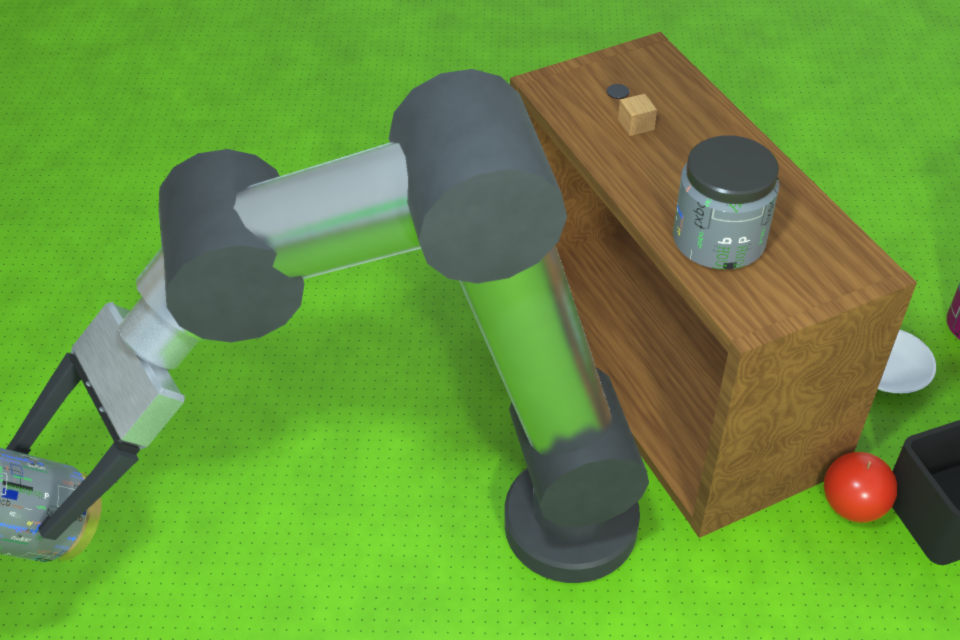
The estimated depth of the block at [637, 114] from the camera is 1.24 meters.
From the camera's viewpoint, the farther of the spot at [358, 596] and the jar at [37, 500] is the spot at [358, 596].
The distance of the block at [637, 114] from the coin at [618, 91] is about 0.08 meters.
Comparing the spot at [958, 500] with the spot at [141, 22], the object at greater depth is the spot at [141, 22].
